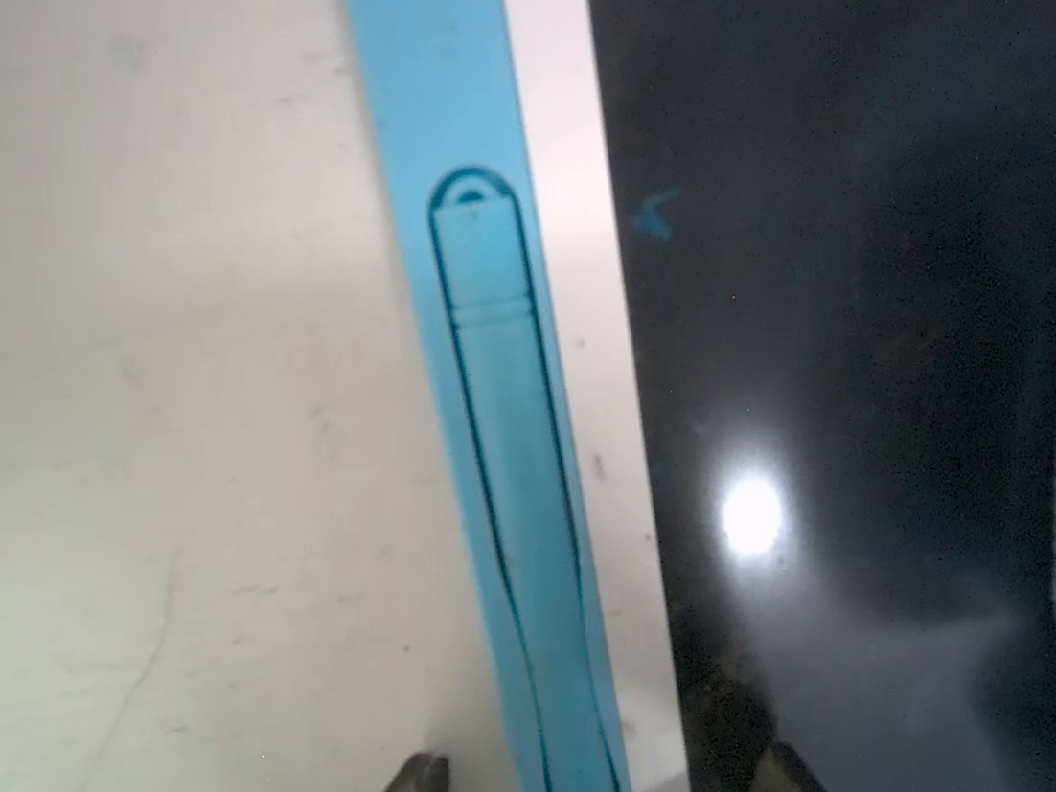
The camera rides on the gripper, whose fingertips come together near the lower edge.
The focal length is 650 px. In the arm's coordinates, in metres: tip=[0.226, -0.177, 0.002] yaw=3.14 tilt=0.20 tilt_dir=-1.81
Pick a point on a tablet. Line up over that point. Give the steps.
Tablet: pixel (808, 103)
Going straight down, the gripper lands at: (602, 778)
Error right in the picture ≈ 0.022 m
Error up in the picture ≈ 0.086 m
Picture right, in the arm's axes = (cos(yaw), sin(yaw)) = (cos(3.14), sin(3.14)) = (-1.000, 0.002)
Picture up, in the arm's axes = (-sin(yaw), cos(yaw)) = (-0.002, -1.000)
Move = error right × picture right + error up × picture up = 0.022 × (-1.000, 0.002) + 0.086 × (-0.002, -1.000) = (-0.022, -0.086) m
Target = tip + move = (0.226, -0.177) + (-0.022, -0.086) = (0.204, -0.263) m
Length of the move = √((-0.022)² + (-0.086)²) = 0.089 m
Already lined up (within 0.02 m)? 0.089 ≥ 0.02, so no
